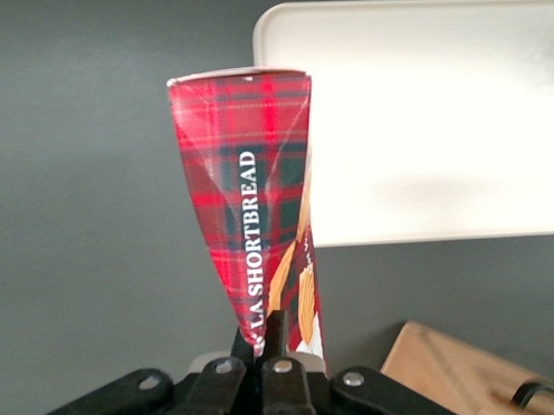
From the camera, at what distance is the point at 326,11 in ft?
1.478

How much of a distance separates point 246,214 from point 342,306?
426mm

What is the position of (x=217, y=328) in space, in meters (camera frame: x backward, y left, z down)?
(-0.534, 0.072, 0.147)

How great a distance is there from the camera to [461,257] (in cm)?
51.5

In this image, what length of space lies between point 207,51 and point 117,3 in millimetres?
104

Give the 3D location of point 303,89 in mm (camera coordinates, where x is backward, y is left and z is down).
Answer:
(-127, -8, -35)

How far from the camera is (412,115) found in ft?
1.560

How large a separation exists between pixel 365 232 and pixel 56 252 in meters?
0.361

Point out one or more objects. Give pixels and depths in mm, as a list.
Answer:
- tray [433,118]: 476 mm
- box [250,196]: 128 mm

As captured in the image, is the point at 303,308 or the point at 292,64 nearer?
the point at 303,308

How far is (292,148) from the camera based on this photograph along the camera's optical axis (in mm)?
129

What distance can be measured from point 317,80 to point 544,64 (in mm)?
255

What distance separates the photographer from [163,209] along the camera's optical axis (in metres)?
0.501

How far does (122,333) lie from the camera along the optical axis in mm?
536

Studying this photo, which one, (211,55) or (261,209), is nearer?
(261,209)

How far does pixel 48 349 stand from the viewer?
0.541 meters

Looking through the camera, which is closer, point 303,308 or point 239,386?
point 239,386

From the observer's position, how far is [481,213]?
50.1 centimetres
